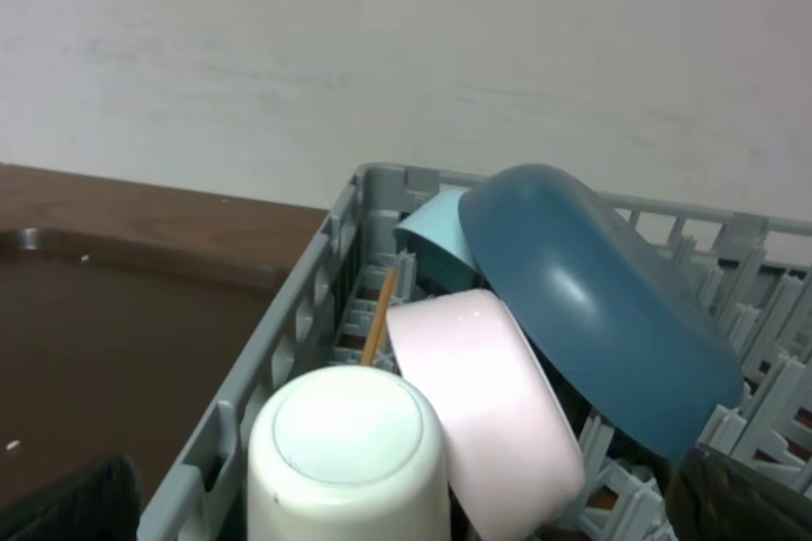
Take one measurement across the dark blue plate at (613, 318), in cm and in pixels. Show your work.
Real size ≈ 16.3 cm
Opposite edges: (483, 186), (710, 413)
Apparent size = √((710 - 483)² + (413 - 186)²) = 321 px
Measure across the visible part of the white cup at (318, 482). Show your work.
Real size ≈ 5.8 cm
Opposite edges: (248, 482), (446, 482)
Apparent size = 446 - 248 = 198 px
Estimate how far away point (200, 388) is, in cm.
34.8
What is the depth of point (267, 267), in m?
0.477
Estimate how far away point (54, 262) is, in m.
0.464
